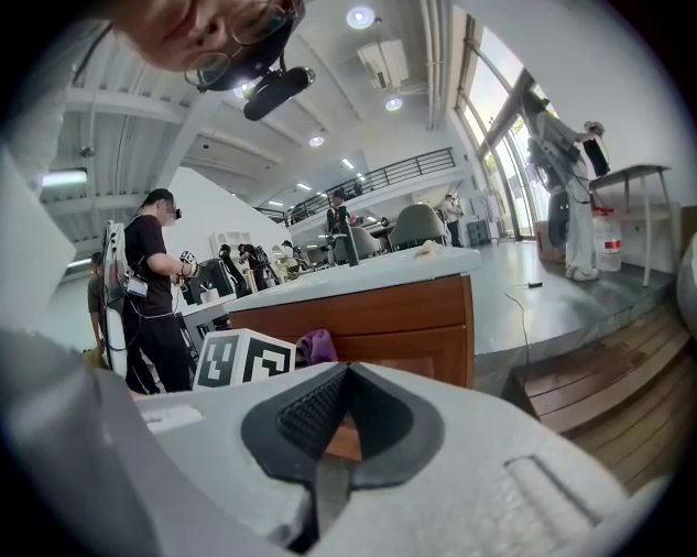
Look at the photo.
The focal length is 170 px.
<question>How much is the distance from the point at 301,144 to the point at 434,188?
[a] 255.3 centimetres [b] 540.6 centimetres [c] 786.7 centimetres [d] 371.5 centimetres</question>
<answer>[b]</answer>
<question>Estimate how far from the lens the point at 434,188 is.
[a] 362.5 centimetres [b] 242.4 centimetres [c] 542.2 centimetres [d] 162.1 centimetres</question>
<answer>[c]</answer>
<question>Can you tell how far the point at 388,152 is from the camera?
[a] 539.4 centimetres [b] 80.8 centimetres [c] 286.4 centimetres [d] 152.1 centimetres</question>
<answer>[a]</answer>
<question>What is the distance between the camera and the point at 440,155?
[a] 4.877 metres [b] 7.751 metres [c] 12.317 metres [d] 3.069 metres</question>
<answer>[a]</answer>
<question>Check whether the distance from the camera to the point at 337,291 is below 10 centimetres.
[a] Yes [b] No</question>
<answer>[b]</answer>
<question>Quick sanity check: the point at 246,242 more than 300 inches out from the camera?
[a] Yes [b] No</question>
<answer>[b]</answer>
